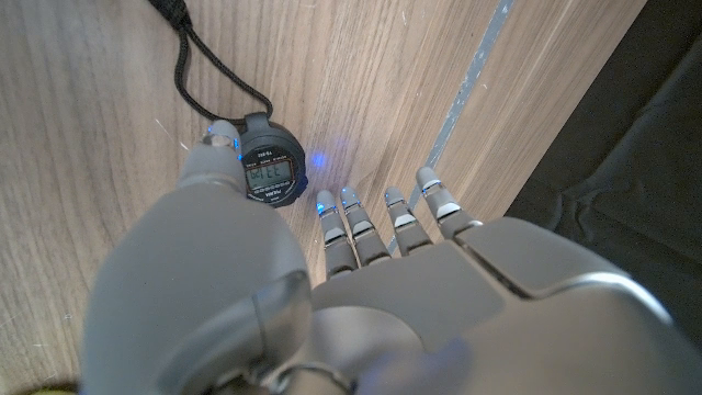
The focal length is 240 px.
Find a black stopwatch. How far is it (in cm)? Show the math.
Position in the image: (271, 148)
Edge pixels: (268, 120), (279, 206)
Size in the image = sqrt((279 - 268)^2 + (206 - 120)^2) = 87 px
Real size ≈ 6.2 cm
Depth = focal length * real size / size in the image = 240 * 6.2 / 87 = 17.1 cm
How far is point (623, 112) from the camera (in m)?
0.332
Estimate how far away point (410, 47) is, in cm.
20.2
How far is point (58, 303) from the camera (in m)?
0.177
